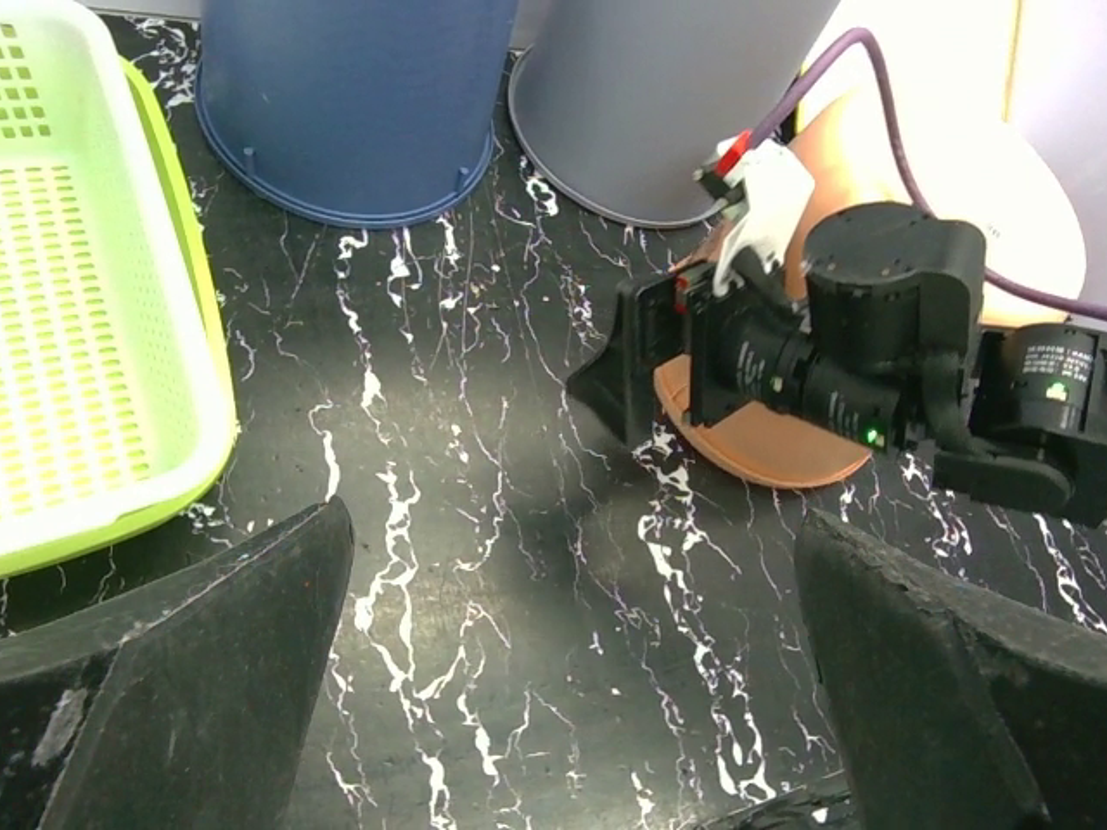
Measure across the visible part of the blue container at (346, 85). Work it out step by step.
True size ≈ 22.1 cm
Edge pixels: (199, 114), (490, 114)
Apparent size = 490 - 199 = 291 px
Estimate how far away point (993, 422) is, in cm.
32.2
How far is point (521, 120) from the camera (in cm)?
68.9
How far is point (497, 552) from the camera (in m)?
0.528
